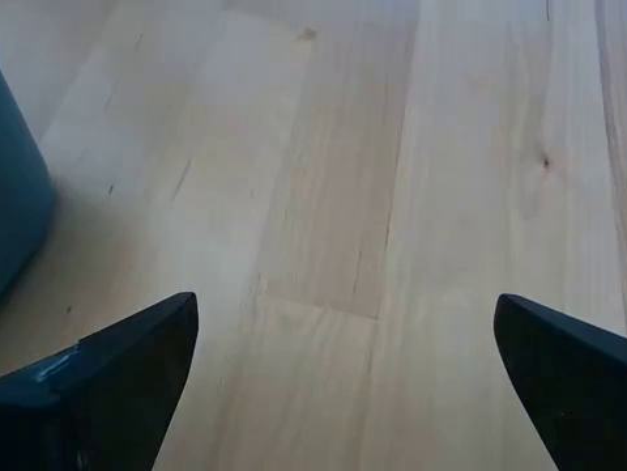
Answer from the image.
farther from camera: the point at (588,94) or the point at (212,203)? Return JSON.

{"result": "point at (588,94)"}

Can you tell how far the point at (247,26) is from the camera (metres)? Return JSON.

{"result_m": 0.20}

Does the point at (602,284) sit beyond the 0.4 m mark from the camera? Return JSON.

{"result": false}

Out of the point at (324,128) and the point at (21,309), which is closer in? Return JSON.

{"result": "point at (21,309)"}

